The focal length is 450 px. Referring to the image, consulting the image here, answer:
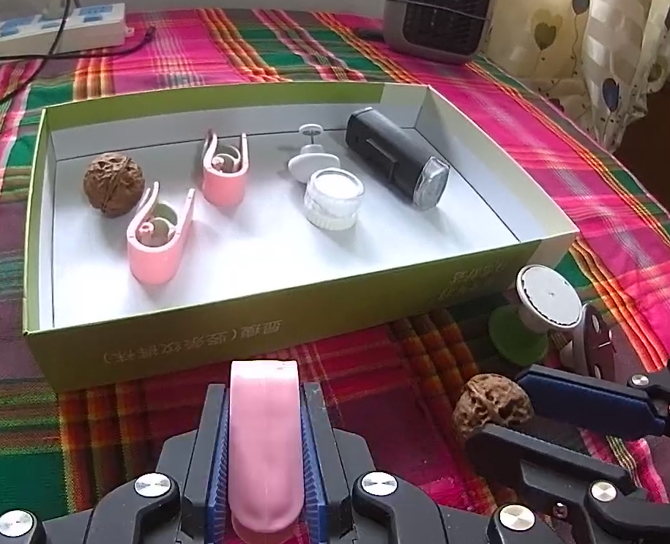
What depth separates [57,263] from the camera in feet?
0.530

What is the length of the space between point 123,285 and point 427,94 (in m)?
0.229

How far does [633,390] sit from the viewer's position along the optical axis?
0.127m

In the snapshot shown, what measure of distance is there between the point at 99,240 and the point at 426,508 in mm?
167

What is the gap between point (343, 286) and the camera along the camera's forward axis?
0.148 m

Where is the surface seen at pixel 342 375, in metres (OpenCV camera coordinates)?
(0.003, 0.038, 0.162)

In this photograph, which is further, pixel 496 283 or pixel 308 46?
pixel 308 46

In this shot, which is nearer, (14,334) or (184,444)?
(184,444)

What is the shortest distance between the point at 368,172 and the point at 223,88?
94 mm

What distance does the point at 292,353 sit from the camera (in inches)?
6.44

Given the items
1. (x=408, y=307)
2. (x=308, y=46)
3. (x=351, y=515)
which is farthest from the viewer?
(x=308, y=46)

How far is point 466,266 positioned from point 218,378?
10.3 centimetres

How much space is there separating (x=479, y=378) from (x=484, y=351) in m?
0.038

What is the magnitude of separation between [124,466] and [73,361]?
37mm

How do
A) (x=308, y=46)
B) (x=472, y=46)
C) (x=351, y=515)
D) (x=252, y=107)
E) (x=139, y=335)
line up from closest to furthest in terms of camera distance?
(x=351, y=515), (x=139, y=335), (x=252, y=107), (x=308, y=46), (x=472, y=46)

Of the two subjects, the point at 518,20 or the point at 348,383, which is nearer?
the point at 348,383

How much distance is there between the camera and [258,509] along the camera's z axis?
0.311 feet

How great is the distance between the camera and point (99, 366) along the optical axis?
0.125 metres

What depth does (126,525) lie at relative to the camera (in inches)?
2.43

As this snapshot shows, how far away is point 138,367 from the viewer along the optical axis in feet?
0.440

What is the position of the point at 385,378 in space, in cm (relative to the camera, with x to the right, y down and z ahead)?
(2.0, 3.9, 16.6)

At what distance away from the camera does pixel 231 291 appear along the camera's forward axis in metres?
0.176

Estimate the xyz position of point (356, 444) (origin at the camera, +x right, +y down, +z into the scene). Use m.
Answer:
(0.005, 0.037, 0.093)
